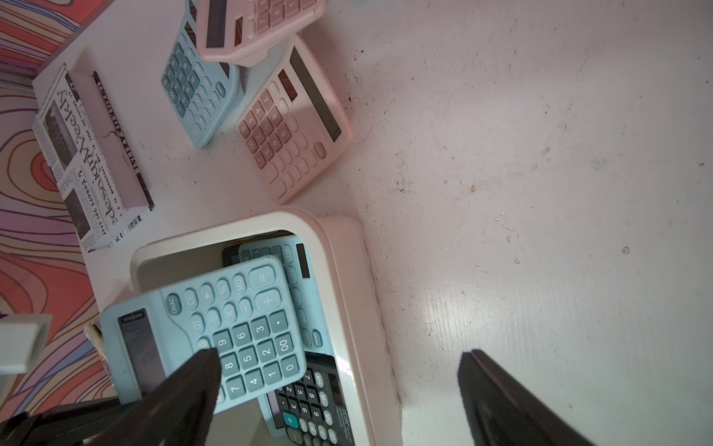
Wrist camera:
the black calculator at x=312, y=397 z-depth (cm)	28.8
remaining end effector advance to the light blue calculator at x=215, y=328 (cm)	10.6
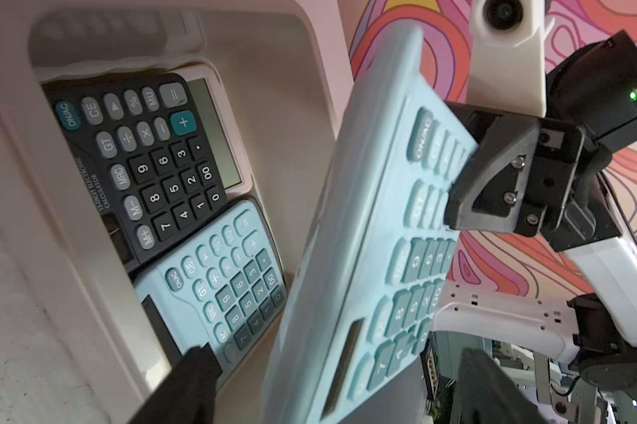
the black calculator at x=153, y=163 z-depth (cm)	24.6
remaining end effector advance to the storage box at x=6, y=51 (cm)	5.2
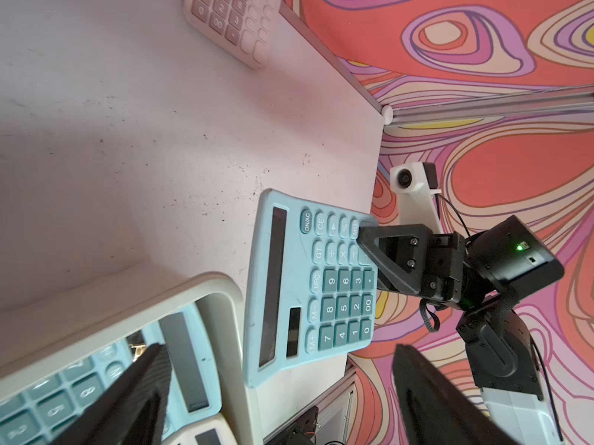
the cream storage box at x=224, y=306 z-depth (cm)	20.2
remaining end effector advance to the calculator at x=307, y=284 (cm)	9.3
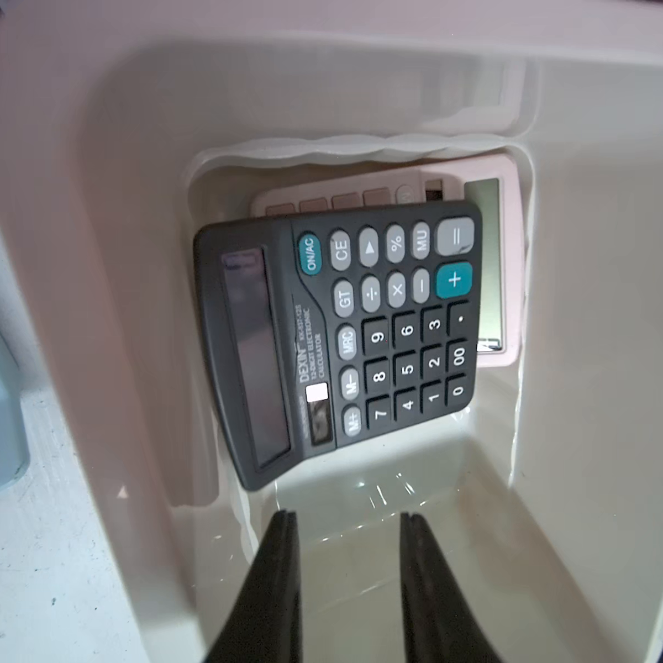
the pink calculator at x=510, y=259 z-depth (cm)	22.5
